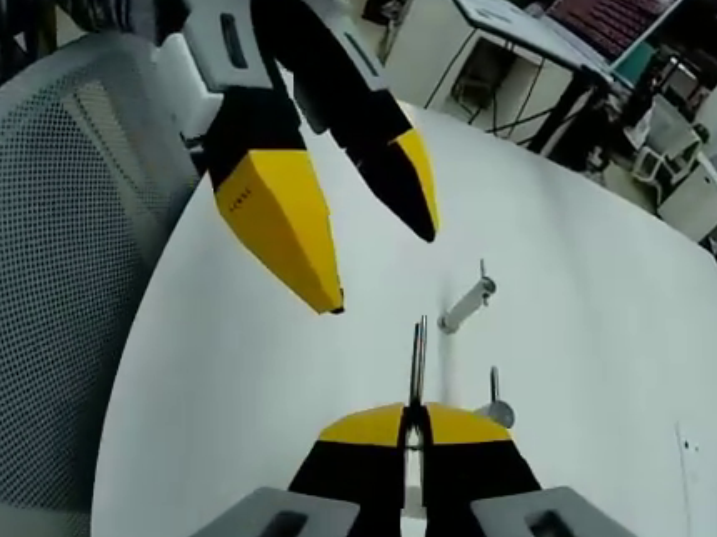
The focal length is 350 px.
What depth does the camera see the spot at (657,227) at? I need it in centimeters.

about 54.5 centimeters

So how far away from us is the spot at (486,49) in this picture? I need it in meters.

about 1.964 meters

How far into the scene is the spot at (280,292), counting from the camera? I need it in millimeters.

about 257 millimeters

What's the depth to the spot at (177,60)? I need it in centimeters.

about 7.7 centimeters

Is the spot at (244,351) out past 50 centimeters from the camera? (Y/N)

N

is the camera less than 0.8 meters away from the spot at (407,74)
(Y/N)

N

